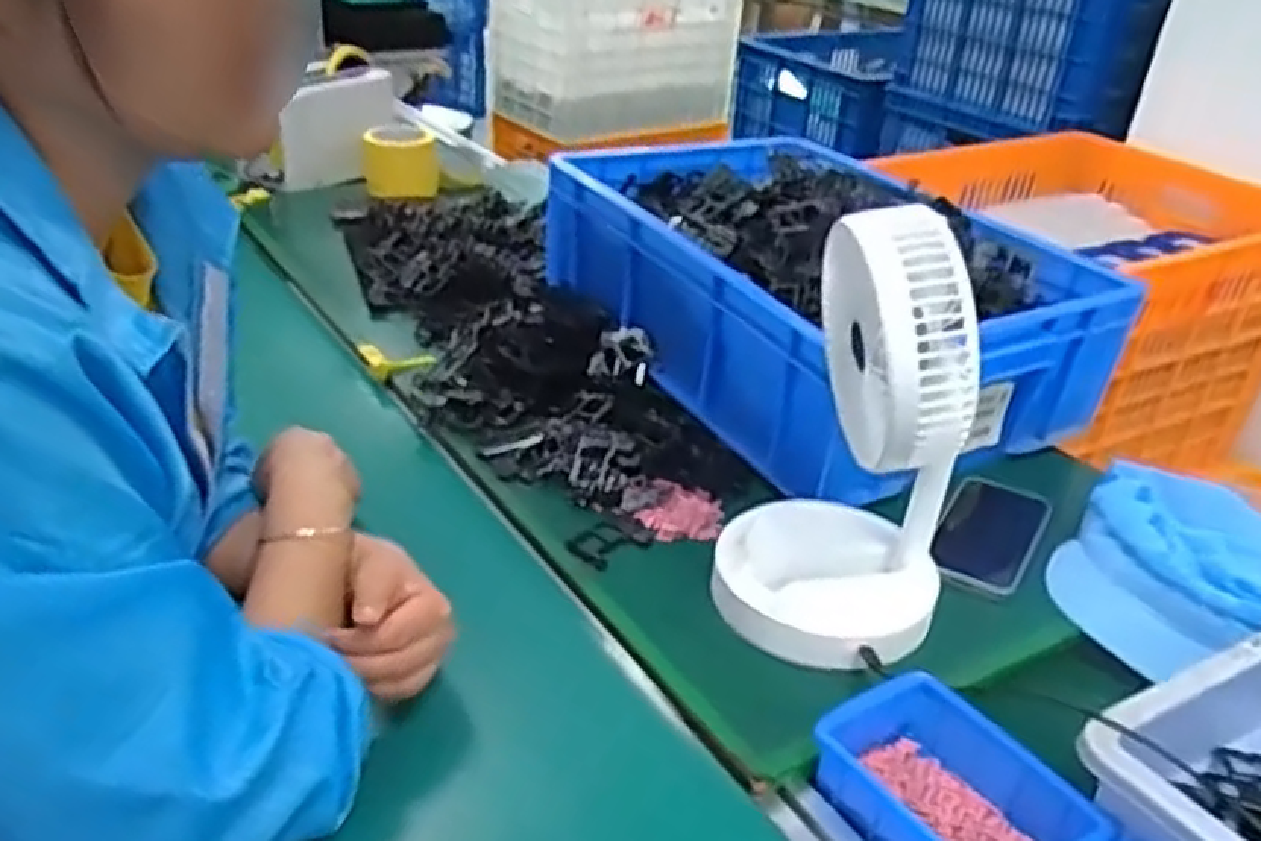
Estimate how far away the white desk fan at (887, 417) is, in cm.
69.3
